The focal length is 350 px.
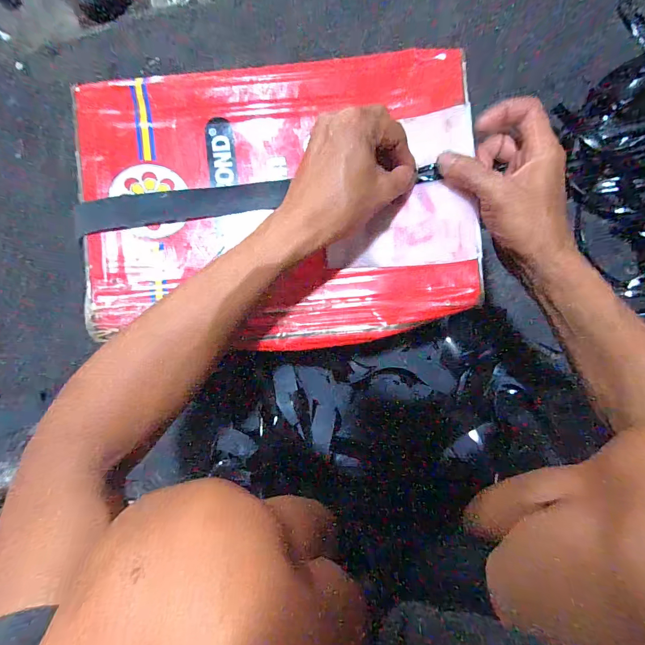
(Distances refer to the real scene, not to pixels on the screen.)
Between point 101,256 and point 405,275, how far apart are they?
0.271 metres

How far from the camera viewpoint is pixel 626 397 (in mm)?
282

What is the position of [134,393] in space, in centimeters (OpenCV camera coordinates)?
(-12.7, 4.8, 23.9)

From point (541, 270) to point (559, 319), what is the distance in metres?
0.050

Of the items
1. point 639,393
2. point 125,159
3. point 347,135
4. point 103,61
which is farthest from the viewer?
point 103,61

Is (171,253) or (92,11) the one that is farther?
(92,11)

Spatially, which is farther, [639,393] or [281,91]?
[281,91]

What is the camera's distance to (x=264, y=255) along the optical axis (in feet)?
0.808

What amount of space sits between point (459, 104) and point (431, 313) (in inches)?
7.17

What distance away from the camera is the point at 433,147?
317mm

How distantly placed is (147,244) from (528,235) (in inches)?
12.57

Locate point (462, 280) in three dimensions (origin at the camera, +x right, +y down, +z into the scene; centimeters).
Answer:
(12.2, -3.7, 30.8)

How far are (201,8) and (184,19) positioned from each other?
0.114ft

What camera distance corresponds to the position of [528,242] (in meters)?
0.268

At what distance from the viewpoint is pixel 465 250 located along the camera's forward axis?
0.304 metres

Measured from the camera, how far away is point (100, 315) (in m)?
0.308

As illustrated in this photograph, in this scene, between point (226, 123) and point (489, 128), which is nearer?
point (489, 128)

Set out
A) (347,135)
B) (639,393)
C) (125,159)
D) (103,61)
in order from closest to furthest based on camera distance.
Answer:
(347,135)
(639,393)
(125,159)
(103,61)

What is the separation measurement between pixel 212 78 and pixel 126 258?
0.181 meters

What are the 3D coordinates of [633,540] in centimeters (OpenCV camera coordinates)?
(15.7, 11.0, 17.8)

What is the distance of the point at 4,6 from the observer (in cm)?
58.5

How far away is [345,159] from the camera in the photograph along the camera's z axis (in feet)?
0.816

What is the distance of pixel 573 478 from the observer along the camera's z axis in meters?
0.204
